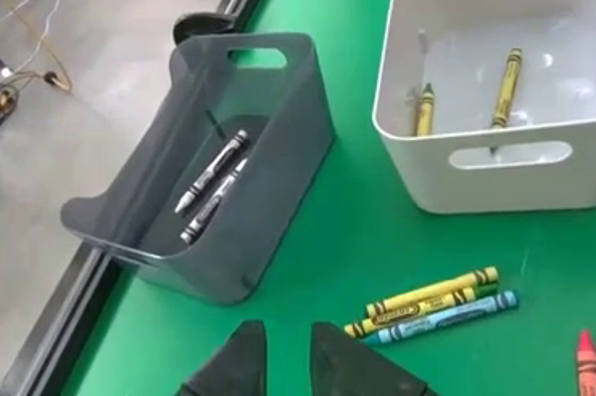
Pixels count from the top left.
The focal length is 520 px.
[request] Trading the positions of the yellow crayon @ 482,277 and the orange crayon @ 588,374, which of them, the orange crayon @ 588,374 or the yellow crayon @ 482,277, moves to the right?
[reply] The yellow crayon
[request] After a top-bottom mirror of this image, would the orange crayon @ 588,374 sit in the right or left half?
[reply] Right
[request] Treating the image as a 2D array with row 0 at the bottom, is the yellow crayon @ 482,277 in a higher-numbered row than the orange crayon @ 588,374?
[reply] Yes
[request] Would it be wrong to say the gripper is to the right of the yellow crayon @ 482,277 in the wrist camera image?
[reply] Yes
